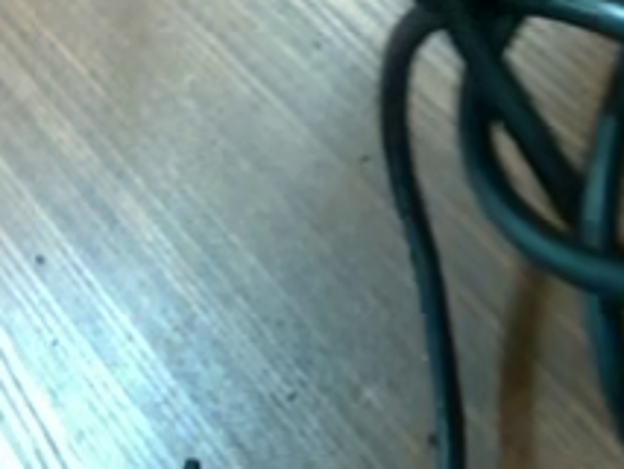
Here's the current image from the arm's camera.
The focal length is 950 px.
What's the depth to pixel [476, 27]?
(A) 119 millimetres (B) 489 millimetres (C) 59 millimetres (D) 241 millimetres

A

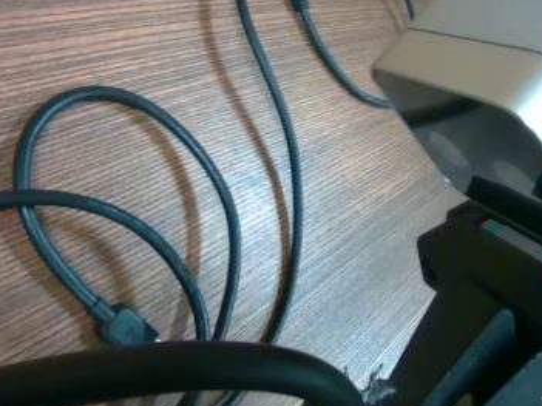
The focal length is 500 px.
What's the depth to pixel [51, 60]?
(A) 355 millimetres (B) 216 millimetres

B

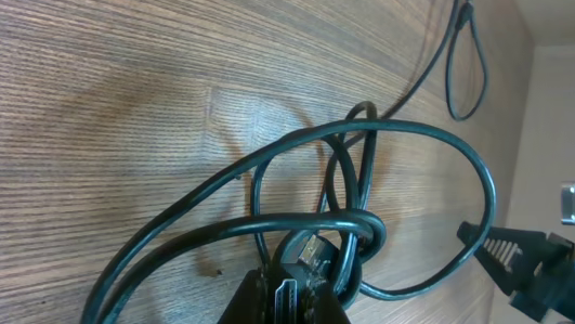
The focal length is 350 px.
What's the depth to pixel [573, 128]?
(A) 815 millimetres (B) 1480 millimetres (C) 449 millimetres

A

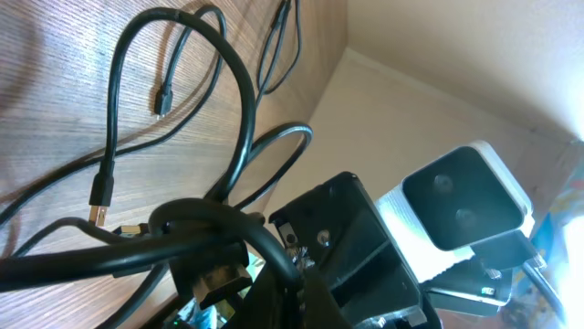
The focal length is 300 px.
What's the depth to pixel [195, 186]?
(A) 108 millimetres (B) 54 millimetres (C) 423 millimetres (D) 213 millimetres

C

